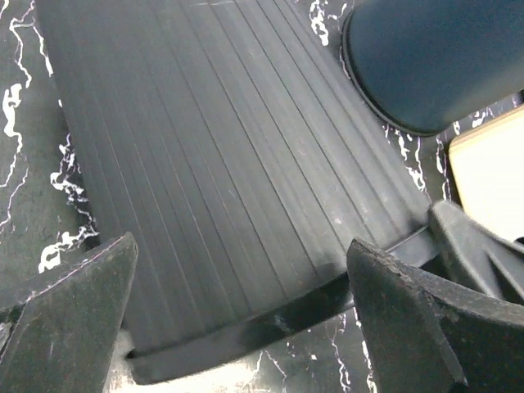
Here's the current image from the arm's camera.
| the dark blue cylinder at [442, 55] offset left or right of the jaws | Right: 227 mm. |
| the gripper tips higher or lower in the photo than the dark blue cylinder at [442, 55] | Lower. |
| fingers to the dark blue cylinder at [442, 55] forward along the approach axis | 304 mm. |
